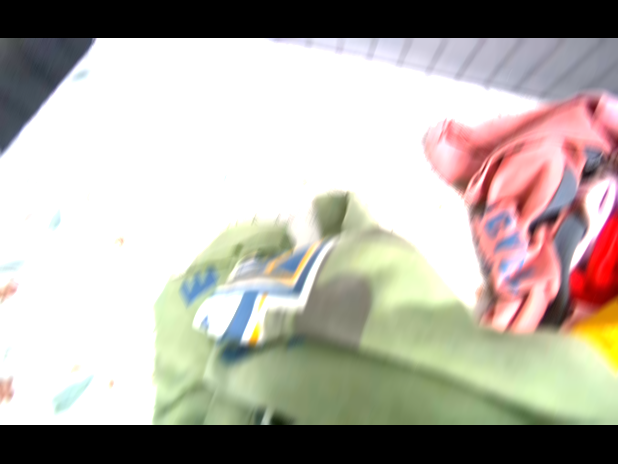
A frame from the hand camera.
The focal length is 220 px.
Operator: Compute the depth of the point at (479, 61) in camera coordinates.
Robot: 37.8 centimetres
